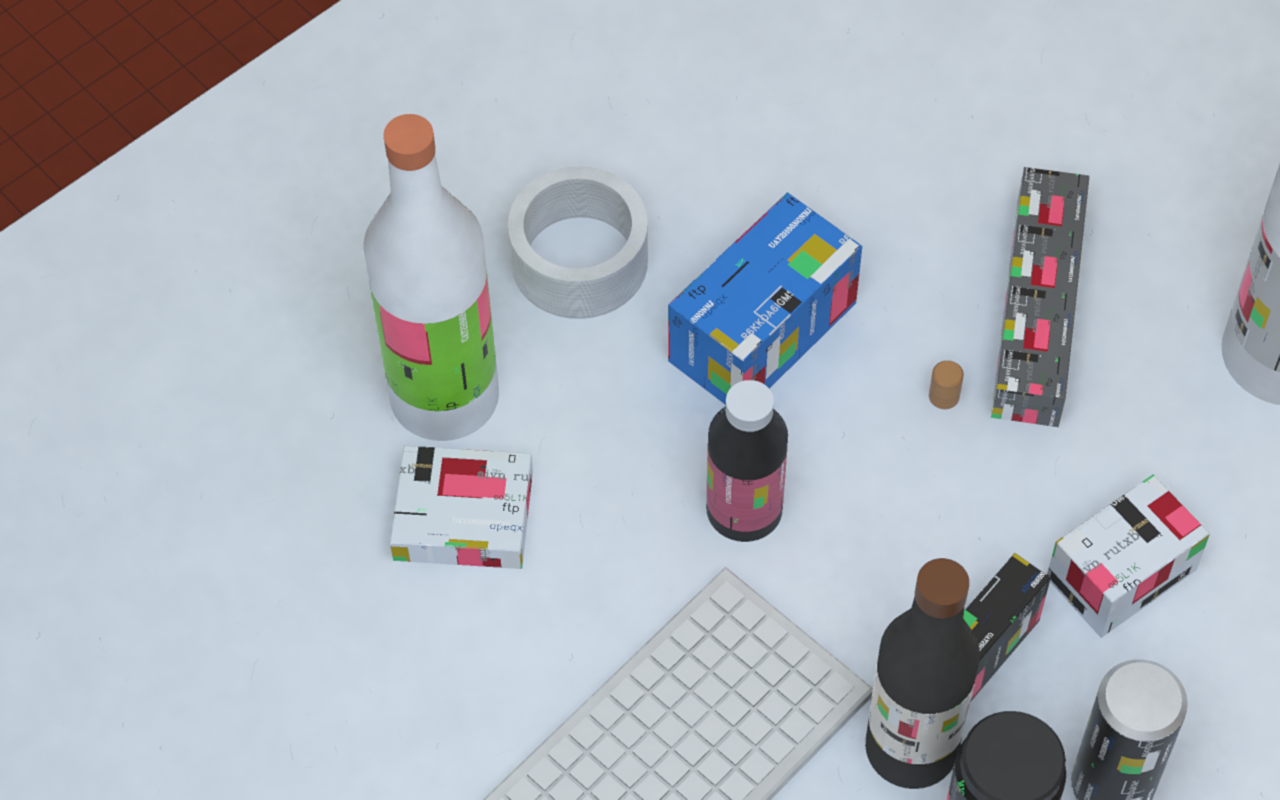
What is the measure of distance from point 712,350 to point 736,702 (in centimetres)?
24.4

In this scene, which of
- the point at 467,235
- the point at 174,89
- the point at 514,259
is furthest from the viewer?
the point at 174,89

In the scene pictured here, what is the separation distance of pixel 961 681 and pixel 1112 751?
10.5 centimetres

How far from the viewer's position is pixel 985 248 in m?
1.933

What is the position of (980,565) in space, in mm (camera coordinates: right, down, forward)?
(227, 110, 1802)

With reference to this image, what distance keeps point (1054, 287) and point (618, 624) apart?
0.385 metres

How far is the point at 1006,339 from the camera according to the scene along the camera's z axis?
6.056ft

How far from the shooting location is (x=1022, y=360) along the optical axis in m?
1.837

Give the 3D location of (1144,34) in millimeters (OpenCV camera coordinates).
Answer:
(379, -274, 2031)

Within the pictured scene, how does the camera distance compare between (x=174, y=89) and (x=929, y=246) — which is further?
(x=174, y=89)

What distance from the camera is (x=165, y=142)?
1.988 meters

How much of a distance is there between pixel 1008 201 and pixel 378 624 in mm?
553

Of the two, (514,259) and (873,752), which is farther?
(514,259)

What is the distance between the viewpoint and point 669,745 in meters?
1.720

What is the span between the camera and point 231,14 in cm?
287.7

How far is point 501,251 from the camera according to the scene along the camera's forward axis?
193.5 cm

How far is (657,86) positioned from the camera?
2010mm

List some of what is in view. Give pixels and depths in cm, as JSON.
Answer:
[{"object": "cylinder", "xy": [946, 384], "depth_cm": 183.7}]
